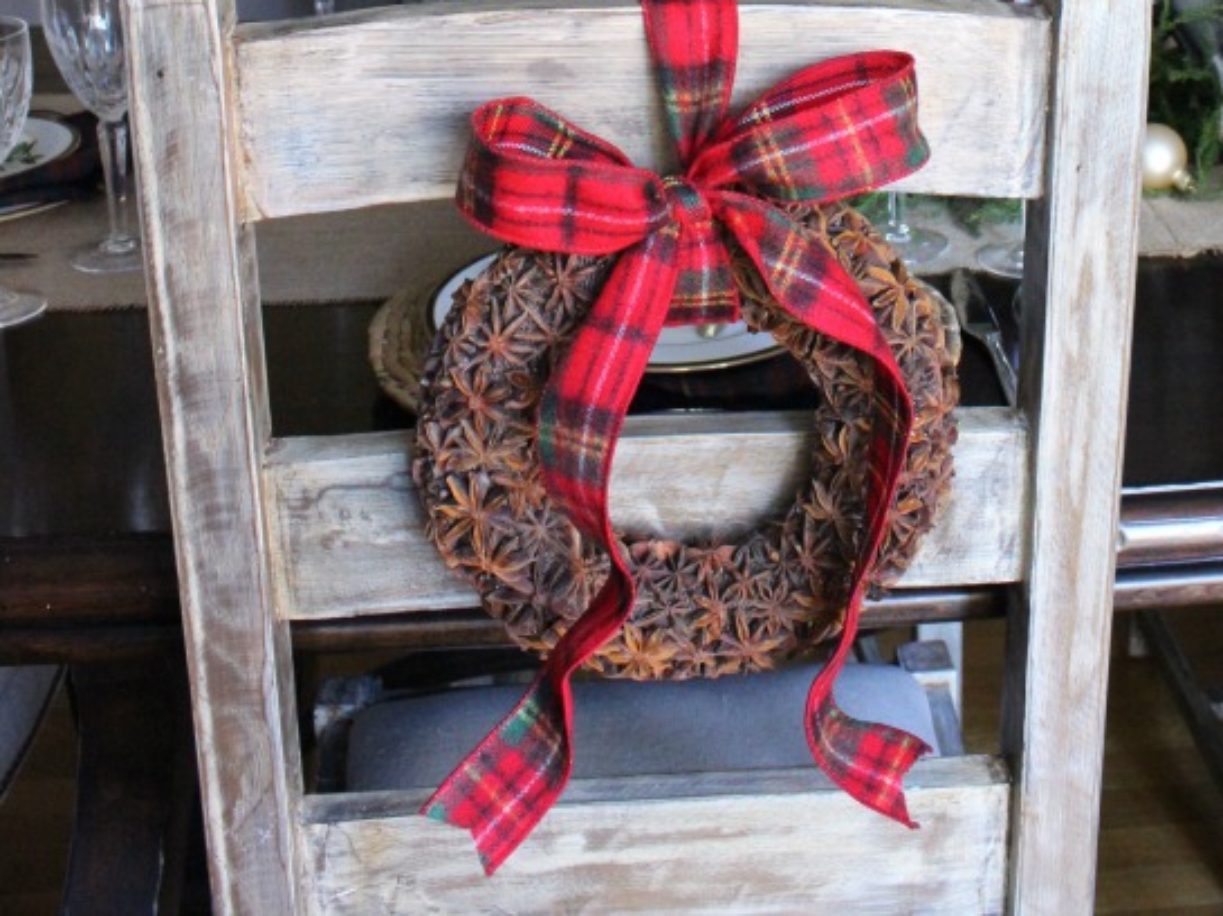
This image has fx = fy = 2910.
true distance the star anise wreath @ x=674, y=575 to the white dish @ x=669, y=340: 0.36m
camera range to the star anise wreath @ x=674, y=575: 1.51m
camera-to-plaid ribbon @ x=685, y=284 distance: 1.43m
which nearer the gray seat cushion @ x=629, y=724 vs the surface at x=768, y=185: The surface at x=768, y=185
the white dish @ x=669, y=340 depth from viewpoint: 1.85m
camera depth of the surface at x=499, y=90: 1.40m
